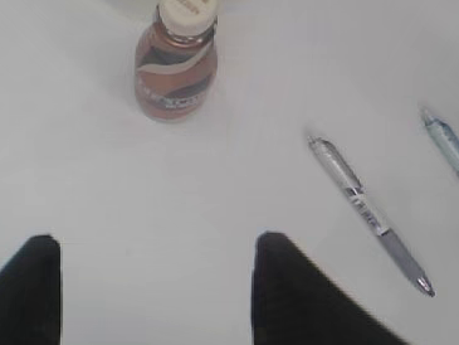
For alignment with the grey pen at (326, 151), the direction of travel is right.
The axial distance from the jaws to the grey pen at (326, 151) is 33.4 cm.
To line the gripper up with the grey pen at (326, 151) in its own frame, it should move 13.3 cm to the right and 12.3 cm down.
